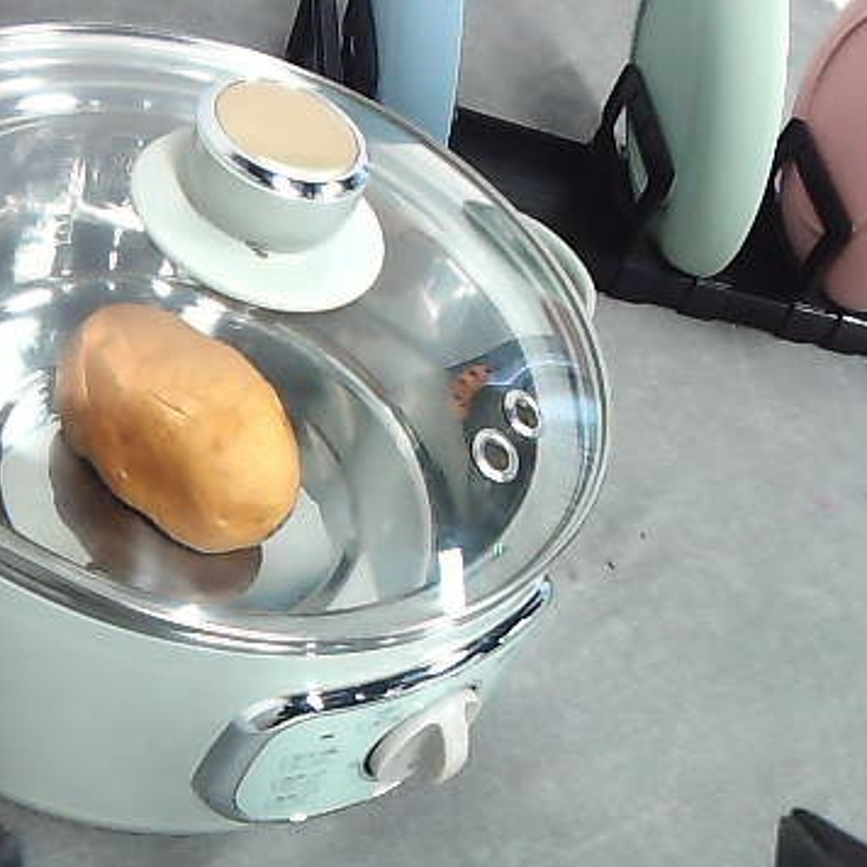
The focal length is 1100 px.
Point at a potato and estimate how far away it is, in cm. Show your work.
Position in the image: (171, 412)
Edges: (70, 344), (291, 509)
Size in pixels = √((291 − 70)² + (509 − 344)²) = 276 px
Actual size ≈ 8.9 cm
Depth = focal length × actual size / size in pixels = 1100 × 8.9 / 276 = 35.5 cm
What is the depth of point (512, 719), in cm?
45.7
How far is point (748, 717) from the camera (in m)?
0.51
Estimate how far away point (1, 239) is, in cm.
37.7
